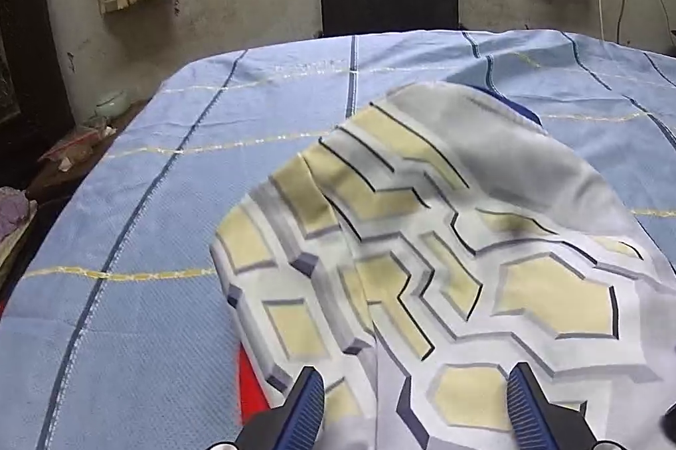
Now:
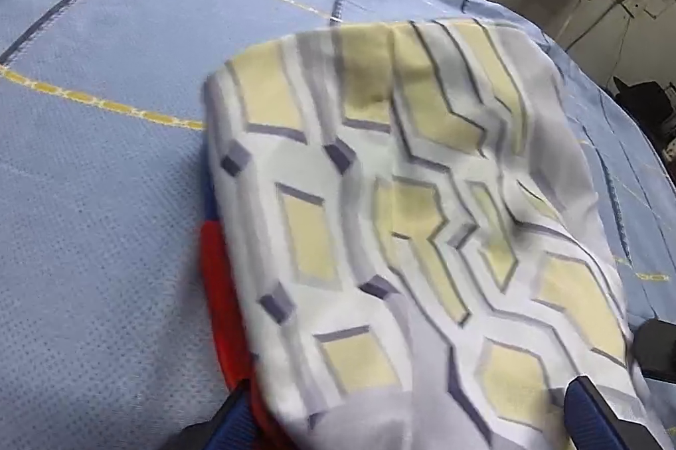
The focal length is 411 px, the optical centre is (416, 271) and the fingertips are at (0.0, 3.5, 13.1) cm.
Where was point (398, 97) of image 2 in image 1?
[335, 200]
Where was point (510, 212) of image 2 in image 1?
[465, 244]
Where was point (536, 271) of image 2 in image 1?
[497, 286]
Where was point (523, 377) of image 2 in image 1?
[481, 386]
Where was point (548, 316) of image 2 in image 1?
[507, 324]
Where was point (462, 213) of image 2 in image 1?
[421, 264]
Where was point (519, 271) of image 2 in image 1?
[483, 293]
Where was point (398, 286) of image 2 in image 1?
[371, 342]
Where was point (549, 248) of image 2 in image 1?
[505, 259]
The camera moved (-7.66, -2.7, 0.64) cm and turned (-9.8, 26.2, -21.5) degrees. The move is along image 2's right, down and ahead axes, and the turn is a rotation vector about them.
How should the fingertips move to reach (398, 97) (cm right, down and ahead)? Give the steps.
Same point in image 1: (335, 200)
Lens distortion: small
Corrected for the turn = (335, 200) rotated by (9.8, -26.2, 21.5) degrees = (156, 27)
Parallax in x = 156 - 398 = -242 px
Pixels from centre = 156 - 416 = -260 px
Depth = (focal length × move right - pixels from centre × move ahead) / parallax = (411 × (-7.66) - (-260) × 0.64) / (-242) = (-3148.26 - (-166.4)) / (-242) = -2981.86 / (-242) = 12.3 cm
Right of the camera ≈ -0.6 cm
Down from the camera ≈ -5.6 cm
Offset = (right, down, depth) - fingertips = (-0.6, -5.6, 12.3) - (0.0, 3.5, 13.1) = (-0.6, -9.1, -0.8) cm
Would closing now pinch that exact spot? no
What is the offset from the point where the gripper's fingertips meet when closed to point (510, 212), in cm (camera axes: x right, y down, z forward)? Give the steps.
Same point in image 1: (465, 244)
Lens distortion: small
Corrected for the turn = (465, 244) rotated by (9.8, -26.2, 21.5) degrees = (296, 154)
Parallax in x = 296 - 510 = -214 px
Pixels from centre = 296 - 416 = -120 px
Depth = (focal length × move right - pixels from centre × move ahead) / parallax = (411 × (-7.66) - (-120) × 0.64) / (-214) = (-3148.26 - (-76.8)) / (-214) = -3071.46 / (-214) = 14.4 cm
Right of the camera = (x - centre x) × depth / focal length = (510 - 416) × 14.4 / 411 = 3.3 cm
Down from the camera = (y - centre y) × depth / focal length = (212 - 271) × 14.4 / 411 = -2.1 cm
Offset = (right, down, depth) - fingertips = (3.3, -2.1, 14.4) - (0.0, 3.5, 13.1) = (3.3, -5.6, 1.3) cm
Would closing now pinch that exact spot? no
